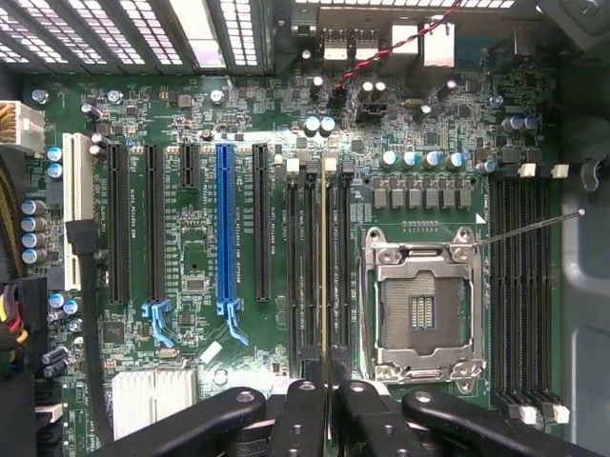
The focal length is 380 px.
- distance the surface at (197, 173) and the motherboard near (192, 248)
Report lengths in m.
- It comes to 0.044 m.
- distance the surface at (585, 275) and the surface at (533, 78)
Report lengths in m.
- It comes to 0.127 m.
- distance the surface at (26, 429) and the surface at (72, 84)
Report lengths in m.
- It comes to 0.189 m.
